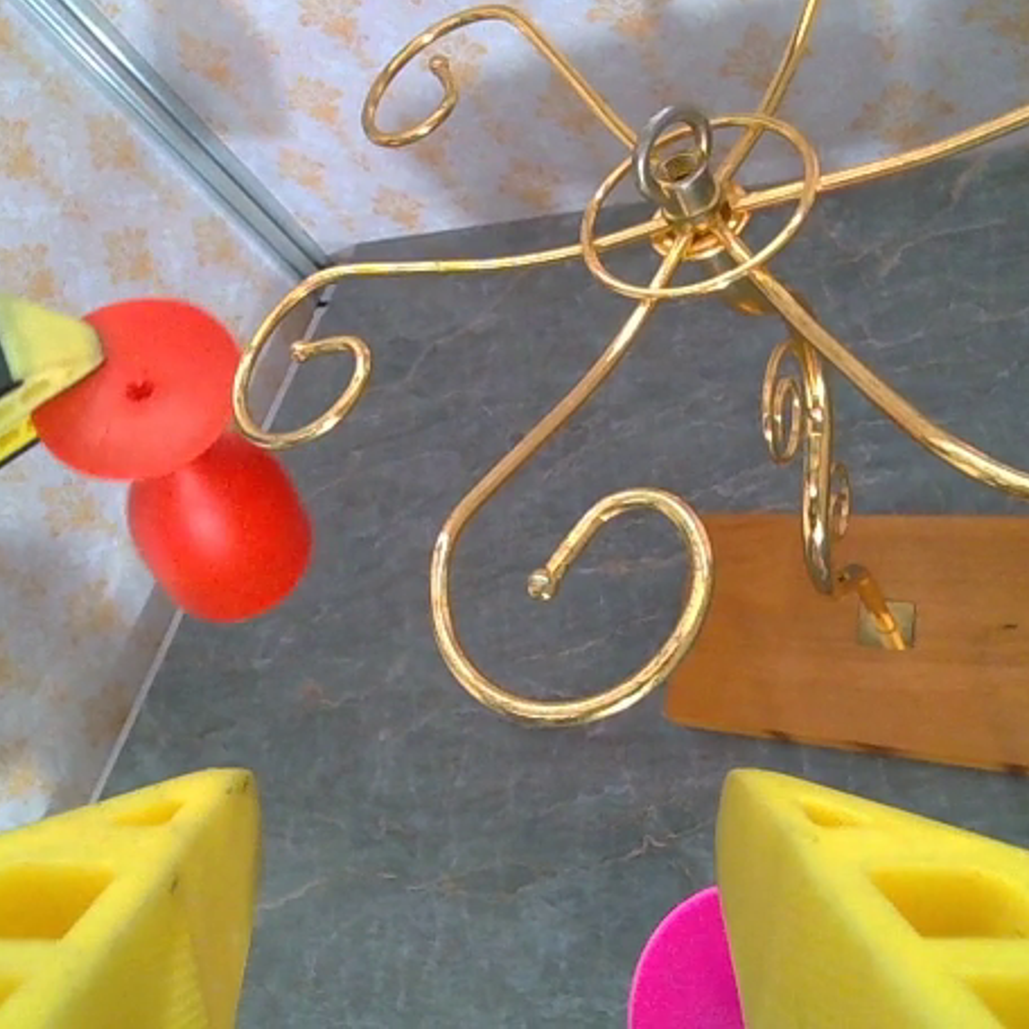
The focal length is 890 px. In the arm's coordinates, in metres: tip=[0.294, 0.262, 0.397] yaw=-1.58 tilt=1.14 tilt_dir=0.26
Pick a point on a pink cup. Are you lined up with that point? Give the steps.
Pink cup: pixel (687, 989)
Spot straight below the gripper: (961, 1021)
Error right in the image ~ -0.065 m
Error up in the image ~ 0.003 m
Image right, in the arm's axes = (cos(yaw), sin(yaw)) = (cos(-1.58), sin(-1.58)) = (-0.009, -1.000)
Image up, in the arm's axes = (-sin(yaw), cos(yaw)) = (1.000, -0.009)
Move = error right * image right + error up * image up = -0.065 * (-0.009, -1.000) + 0.003 * (1.000, -0.009) = (0.004, 0.065) m
New position = tip + move = (0.294, 0.262) + (0.004, 0.065) = (0.298, 0.327) m
Length of the move = sqrt(0.004**2 + 0.065**2) = 0.065 m
Lined up (within 0.02 m)? 0.065 >= 0.02, so no
